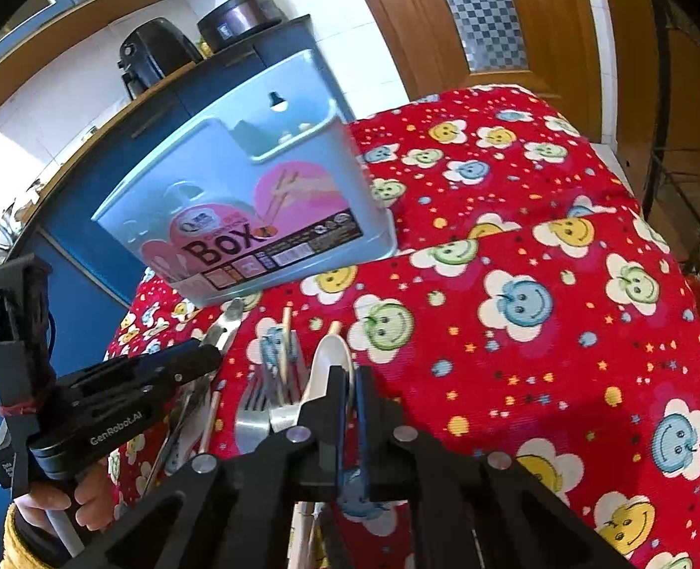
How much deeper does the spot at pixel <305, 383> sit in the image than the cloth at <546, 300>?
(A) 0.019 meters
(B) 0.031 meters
(B)
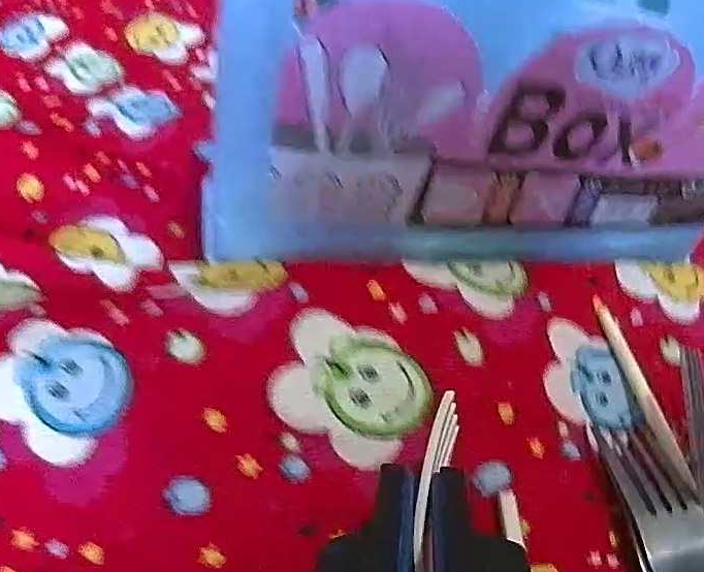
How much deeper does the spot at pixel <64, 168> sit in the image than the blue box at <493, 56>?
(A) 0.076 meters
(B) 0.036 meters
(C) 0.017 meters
(A)
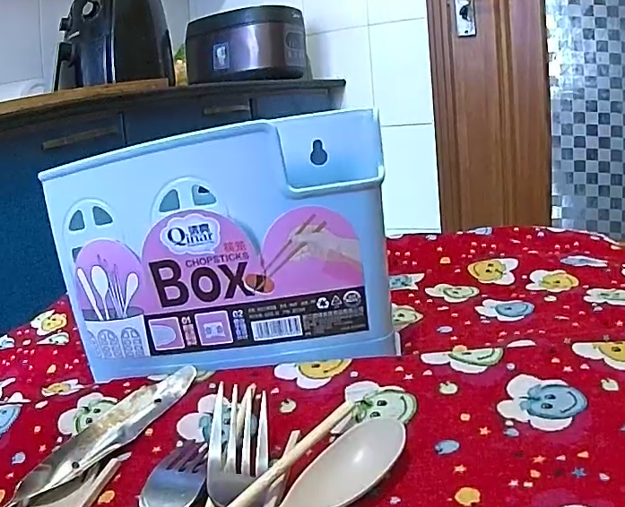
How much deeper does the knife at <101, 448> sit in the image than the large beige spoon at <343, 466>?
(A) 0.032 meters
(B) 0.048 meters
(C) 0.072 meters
(B)
